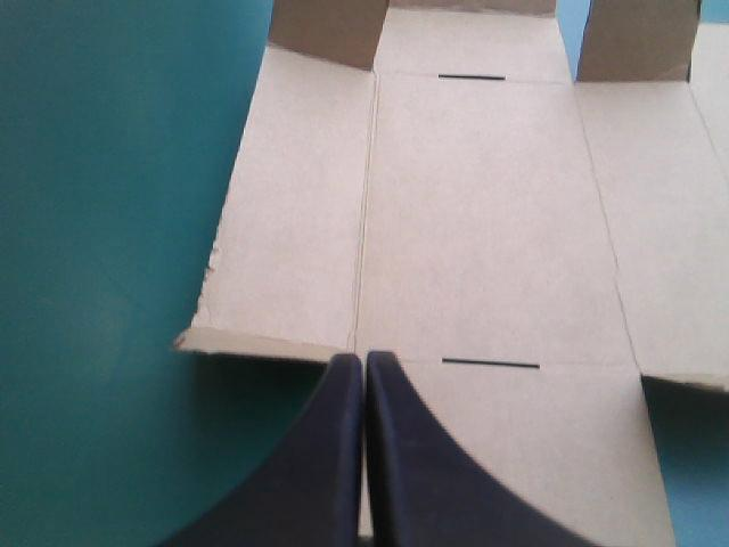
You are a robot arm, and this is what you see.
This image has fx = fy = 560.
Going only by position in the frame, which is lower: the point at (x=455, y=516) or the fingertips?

In the frame, the point at (x=455, y=516) appears lower than the fingertips.

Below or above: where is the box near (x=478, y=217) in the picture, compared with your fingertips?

In the picture, the box near (x=478, y=217) is above the fingertips.

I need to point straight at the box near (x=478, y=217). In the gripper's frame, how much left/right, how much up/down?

Move 3.3 inches right and 2.0 inches down.

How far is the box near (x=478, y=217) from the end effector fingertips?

The box near (x=478, y=217) is 11.6 inches away.

